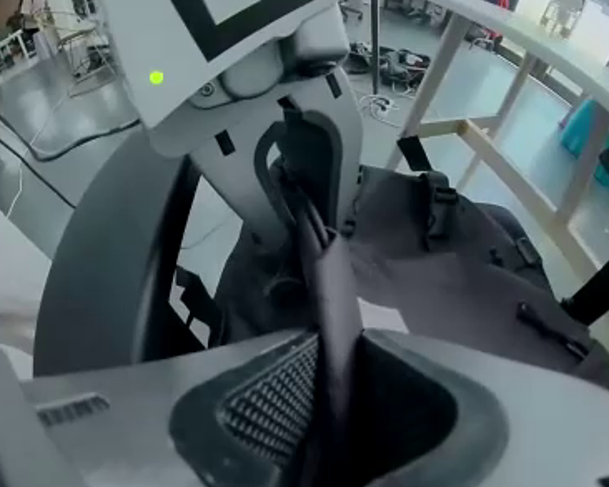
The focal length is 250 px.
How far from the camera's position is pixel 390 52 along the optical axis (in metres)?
1.282

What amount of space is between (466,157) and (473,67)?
5.105 ft

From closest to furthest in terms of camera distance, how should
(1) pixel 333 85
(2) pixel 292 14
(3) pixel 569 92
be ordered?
(2) pixel 292 14 < (1) pixel 333 85 < (3) pixel 569 92

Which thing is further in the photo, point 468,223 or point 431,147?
point 431,147

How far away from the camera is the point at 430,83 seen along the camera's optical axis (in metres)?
0.368

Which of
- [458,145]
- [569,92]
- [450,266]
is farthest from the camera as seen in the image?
[569,92]

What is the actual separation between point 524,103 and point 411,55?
4.407 ft

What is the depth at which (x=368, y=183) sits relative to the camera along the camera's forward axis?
0.244 meters

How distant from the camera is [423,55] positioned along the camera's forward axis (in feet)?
4.097

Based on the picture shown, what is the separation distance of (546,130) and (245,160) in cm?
249.6

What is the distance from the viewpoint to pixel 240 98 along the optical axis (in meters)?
0.092

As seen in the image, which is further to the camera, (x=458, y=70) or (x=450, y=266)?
(x=458, y=70)

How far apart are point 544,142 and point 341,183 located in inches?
87.32

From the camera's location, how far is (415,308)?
0.177 meters

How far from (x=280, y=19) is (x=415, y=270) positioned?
19.9cm

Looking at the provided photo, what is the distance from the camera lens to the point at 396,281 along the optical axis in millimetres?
194

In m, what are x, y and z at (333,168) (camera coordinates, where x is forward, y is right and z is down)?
(0.149, 0.017, -0.046)

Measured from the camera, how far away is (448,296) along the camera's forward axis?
0.605 feet

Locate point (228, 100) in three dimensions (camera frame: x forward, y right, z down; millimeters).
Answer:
(93, -33, -57)

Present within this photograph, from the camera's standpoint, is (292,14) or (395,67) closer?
(292,14)

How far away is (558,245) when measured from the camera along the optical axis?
38.9cm

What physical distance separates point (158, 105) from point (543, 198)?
66.0 centimetres

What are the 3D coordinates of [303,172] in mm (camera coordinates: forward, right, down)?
(169, -1, -49)
